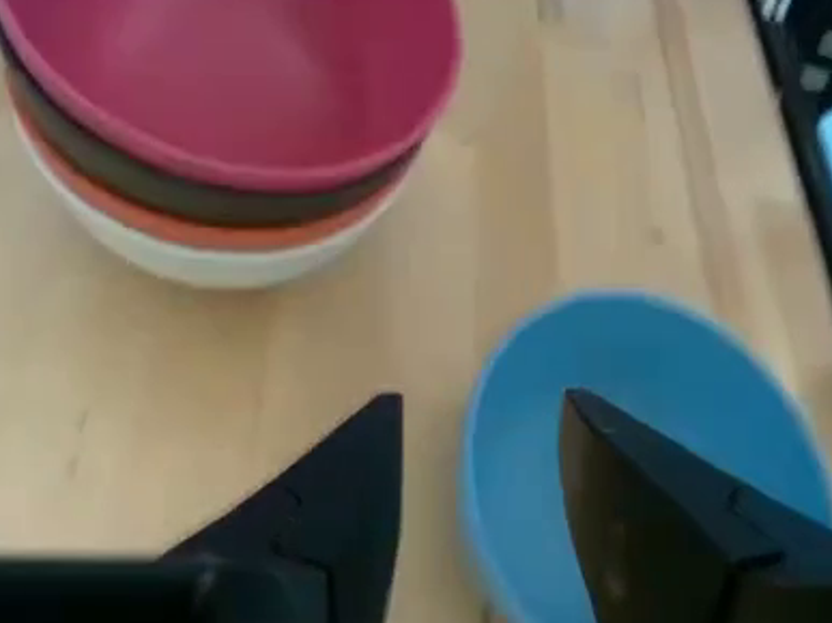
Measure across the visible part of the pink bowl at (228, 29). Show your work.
Real size ≈ 14.0 cm
Opposite edges: (16, 46), (458, 46)
Size in the image = 458 - 16 = 442 px
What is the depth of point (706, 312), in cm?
38.8
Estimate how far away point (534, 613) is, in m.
0.266
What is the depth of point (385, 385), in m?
0.313
